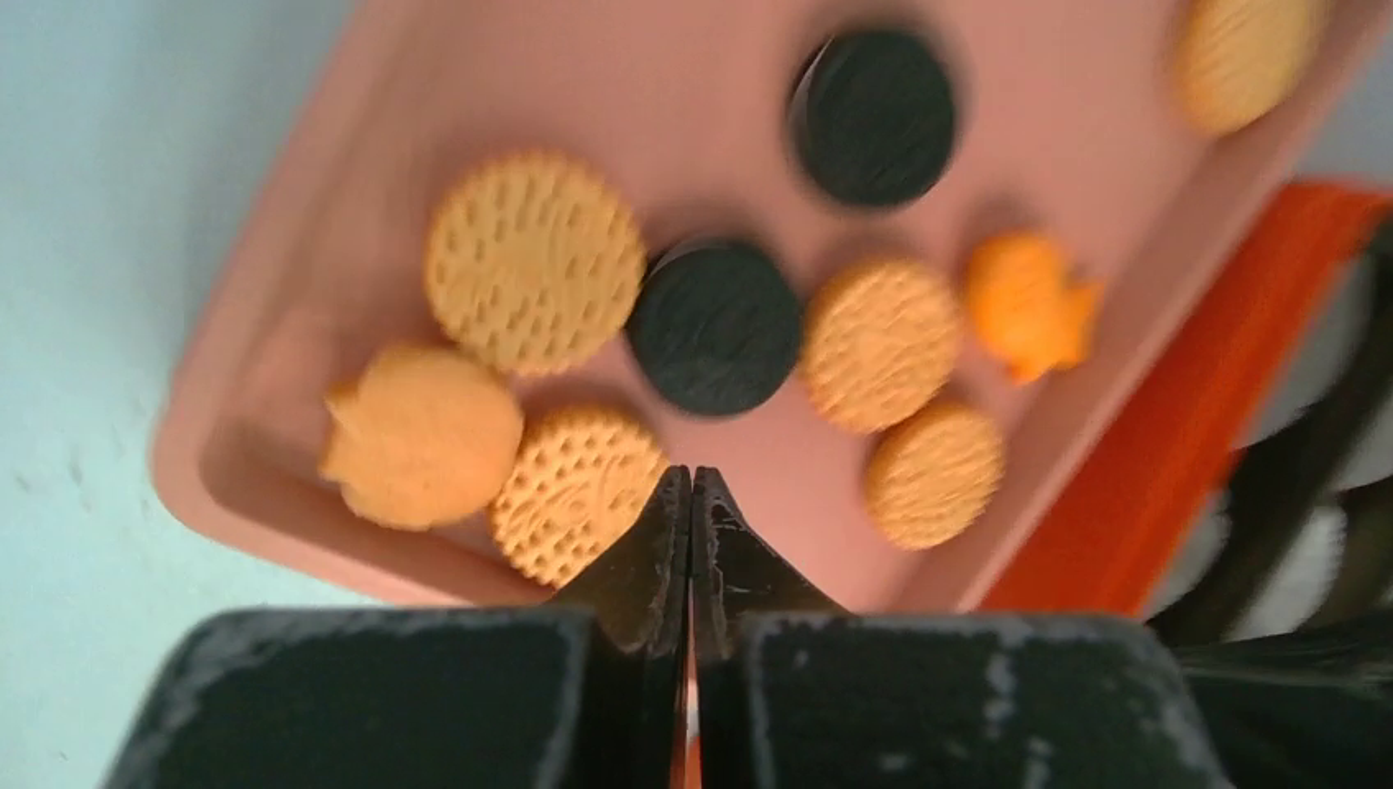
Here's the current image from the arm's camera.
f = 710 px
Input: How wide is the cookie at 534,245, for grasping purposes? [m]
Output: Around 0.048 m
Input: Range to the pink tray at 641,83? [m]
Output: Around 0.171 m
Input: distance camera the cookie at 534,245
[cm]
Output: Around 16.0 cm
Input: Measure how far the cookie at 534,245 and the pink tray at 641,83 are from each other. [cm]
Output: Around 4.9 cm
